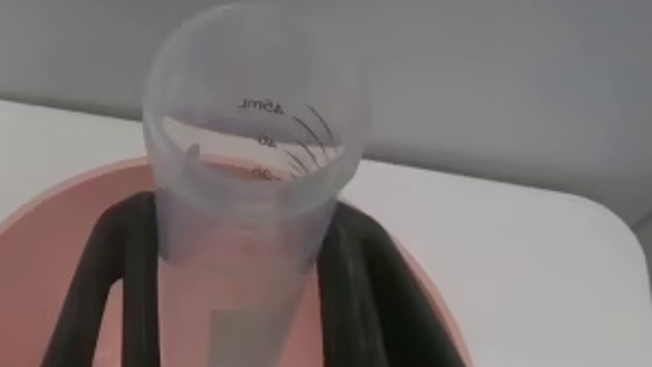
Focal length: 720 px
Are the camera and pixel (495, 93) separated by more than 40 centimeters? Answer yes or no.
No.
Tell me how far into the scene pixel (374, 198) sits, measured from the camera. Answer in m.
0.311 meters.
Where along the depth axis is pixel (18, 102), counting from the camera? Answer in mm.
About 303 millimeters.
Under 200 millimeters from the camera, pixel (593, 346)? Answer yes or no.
No.
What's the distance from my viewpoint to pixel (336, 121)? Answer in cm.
Pixel (336, 121) sits about 10.6 centimeters away.
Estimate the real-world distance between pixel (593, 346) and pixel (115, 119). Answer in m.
About 0.216 meters.
